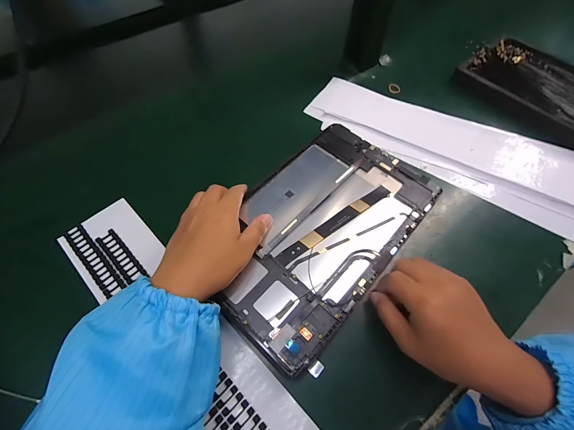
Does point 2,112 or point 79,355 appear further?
point 2,112

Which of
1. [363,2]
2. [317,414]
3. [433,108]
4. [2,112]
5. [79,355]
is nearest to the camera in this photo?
[79,355]

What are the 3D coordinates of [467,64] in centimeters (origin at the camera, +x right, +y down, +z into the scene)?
(27.0, -22.5, 42.2)

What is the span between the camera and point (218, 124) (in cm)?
87.6

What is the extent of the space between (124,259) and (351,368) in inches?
9.60

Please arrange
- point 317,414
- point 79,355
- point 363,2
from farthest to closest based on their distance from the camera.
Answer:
point 363,2
point 317,414
point 79,355

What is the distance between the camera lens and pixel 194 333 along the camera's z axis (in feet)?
0.64

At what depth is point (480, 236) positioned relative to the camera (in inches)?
12.06

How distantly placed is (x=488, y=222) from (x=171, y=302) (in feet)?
1.08

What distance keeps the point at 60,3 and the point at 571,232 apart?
1.32 meters

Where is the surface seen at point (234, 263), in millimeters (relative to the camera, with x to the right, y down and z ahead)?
(-43, 39, 231)

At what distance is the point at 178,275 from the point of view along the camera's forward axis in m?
0.21

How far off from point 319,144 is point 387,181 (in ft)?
0.29

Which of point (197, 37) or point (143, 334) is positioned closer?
point (143, 334)

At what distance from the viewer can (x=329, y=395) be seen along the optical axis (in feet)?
0.78

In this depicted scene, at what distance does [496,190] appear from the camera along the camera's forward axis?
1.089ft

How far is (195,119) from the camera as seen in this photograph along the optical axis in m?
0.85

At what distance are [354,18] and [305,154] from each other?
0.22 meters

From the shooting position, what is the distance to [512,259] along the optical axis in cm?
29.4

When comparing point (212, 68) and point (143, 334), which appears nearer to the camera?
point (143, 334)

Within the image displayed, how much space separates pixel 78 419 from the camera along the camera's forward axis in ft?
0.53

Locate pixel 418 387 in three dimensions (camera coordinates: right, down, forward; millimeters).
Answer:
(111, 145, 239)

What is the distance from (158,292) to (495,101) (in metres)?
0.49
